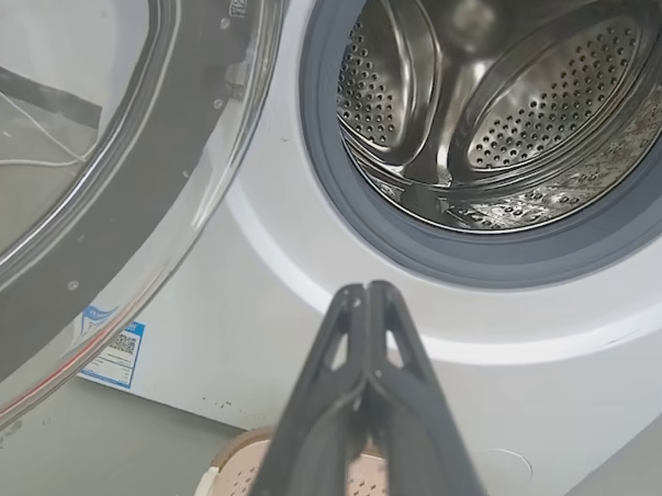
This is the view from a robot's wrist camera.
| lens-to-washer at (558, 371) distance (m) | 0.52 |
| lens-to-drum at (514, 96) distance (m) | 0.78 |
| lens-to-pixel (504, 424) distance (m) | 0.57 |
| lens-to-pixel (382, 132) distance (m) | 0.83 |
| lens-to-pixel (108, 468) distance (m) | 0.59 |
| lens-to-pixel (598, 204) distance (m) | 0.48 |
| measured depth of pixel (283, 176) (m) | 0.47 |
